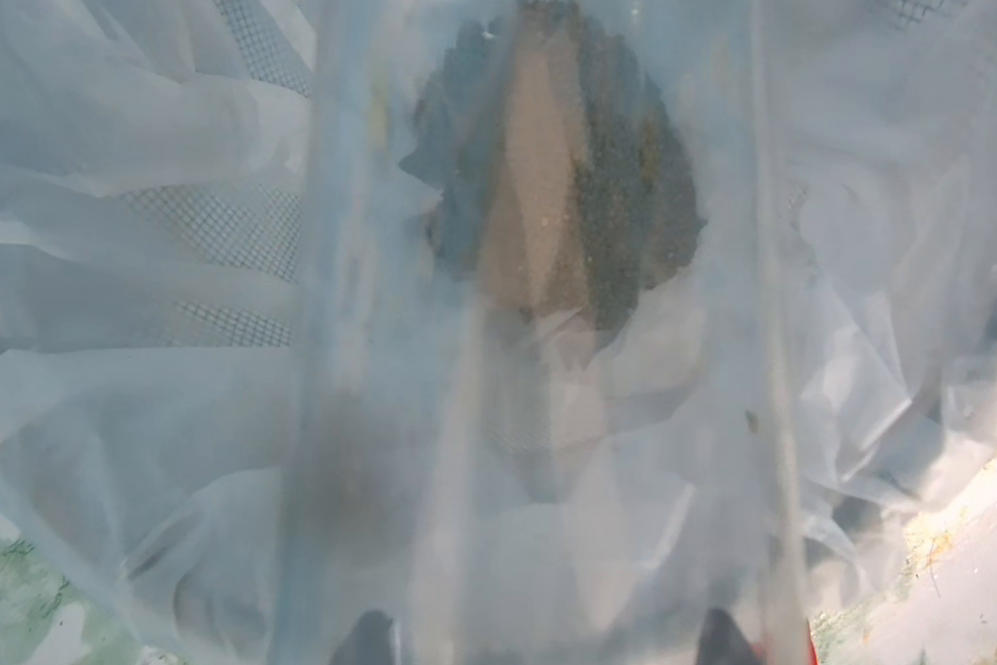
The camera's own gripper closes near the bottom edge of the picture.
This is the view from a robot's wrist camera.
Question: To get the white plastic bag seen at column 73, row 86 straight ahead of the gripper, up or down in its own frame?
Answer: It's up in the gripper's frame.

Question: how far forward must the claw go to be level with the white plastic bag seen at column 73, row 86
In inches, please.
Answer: It's 4.1in.

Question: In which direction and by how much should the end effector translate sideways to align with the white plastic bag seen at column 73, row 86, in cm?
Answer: Approximately 11.4cm to the left.

